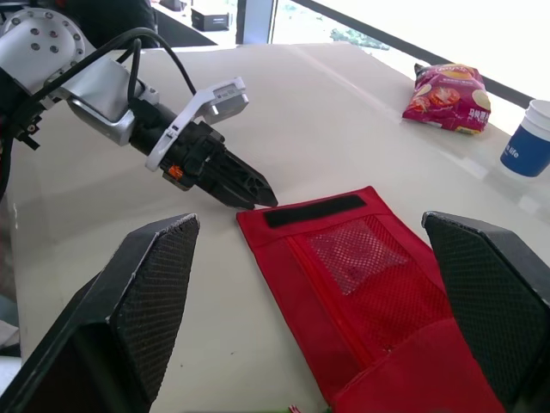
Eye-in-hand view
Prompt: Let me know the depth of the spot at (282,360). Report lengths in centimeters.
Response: 25.5

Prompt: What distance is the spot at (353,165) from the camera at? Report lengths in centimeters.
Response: 46.3

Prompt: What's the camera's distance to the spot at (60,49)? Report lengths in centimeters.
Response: 27.1

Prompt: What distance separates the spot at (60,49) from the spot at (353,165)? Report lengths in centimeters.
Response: 35.0

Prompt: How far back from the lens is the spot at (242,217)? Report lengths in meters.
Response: 0.358

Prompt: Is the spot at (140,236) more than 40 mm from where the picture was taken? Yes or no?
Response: yes

